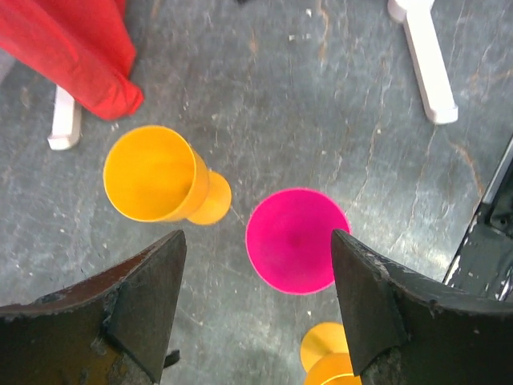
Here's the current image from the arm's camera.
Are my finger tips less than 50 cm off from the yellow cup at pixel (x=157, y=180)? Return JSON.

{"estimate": true}

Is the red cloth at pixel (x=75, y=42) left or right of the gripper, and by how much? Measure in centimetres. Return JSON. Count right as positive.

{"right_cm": -18.9}

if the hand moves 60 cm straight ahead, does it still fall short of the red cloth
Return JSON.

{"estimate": false}

